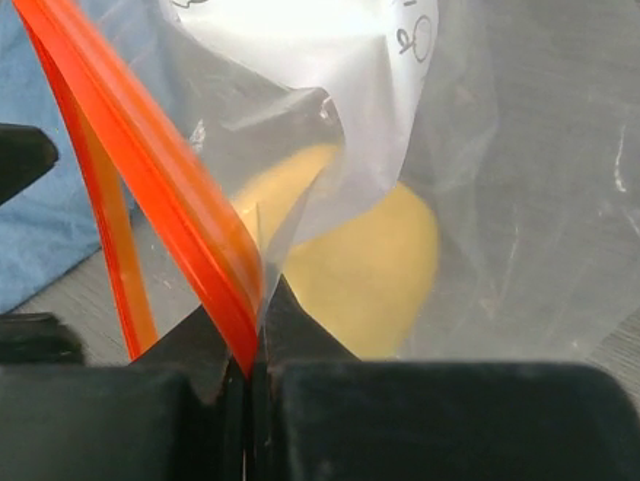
How far away from the viewer does pixel (x=548, y=146) sit?
about 29.5 cm
Please report the distance between the lens and pixel (x=521, y=25).
about 29.9 cm
Distance from camera: which is greater, pixel (x=32, y=204) or pixel (x=614, y=214)?
pixel (x=32, y=204)
Is pixel (x=18, y=258) in front of pixel (x=624, y=236), as seen from the camera?
no
how far is it pixel (x=18, y=258) to pixel (x=548, y=146)
about 41.8 cm
Check whether the distance from the camera to pixel (x=82, y=318) exceeds 20 cm.
yes
Estimate the distance that separates pixel (x=82, y=318) and pixel (x=32, y=204).
about 10.4 cm
